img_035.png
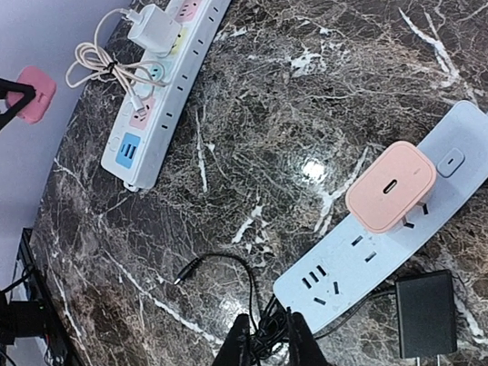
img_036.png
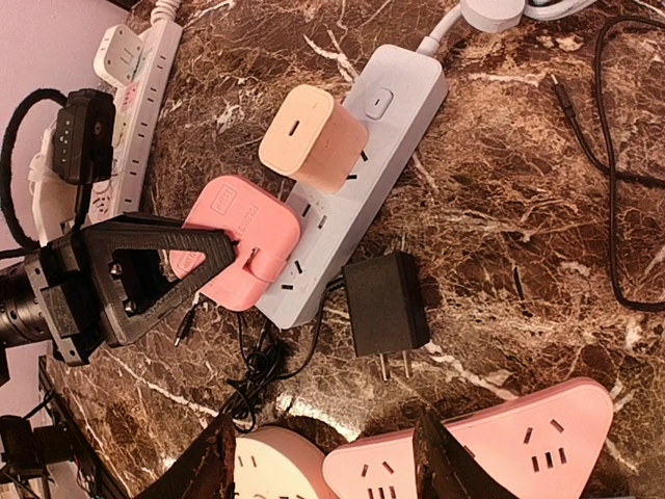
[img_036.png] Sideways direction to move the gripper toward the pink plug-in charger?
left

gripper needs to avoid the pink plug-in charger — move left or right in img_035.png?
left

